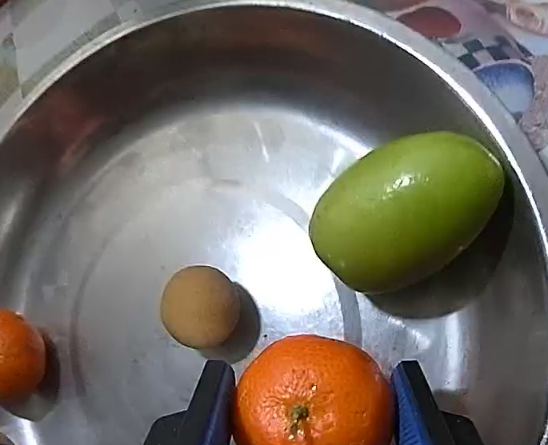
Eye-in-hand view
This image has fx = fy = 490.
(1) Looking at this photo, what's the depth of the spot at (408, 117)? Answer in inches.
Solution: Looks like 5.5 in.
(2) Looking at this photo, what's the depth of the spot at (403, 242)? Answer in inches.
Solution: Looks like 4.5 in.
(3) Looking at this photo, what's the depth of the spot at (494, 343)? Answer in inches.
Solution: Looks like 4.7 in.
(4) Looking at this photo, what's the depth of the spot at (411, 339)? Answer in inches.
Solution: Looks like 5.4 in.
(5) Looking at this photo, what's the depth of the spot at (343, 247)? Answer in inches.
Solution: Looks like 4.8 in.
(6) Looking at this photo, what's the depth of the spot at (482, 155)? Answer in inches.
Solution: Looks like 4.2 in.
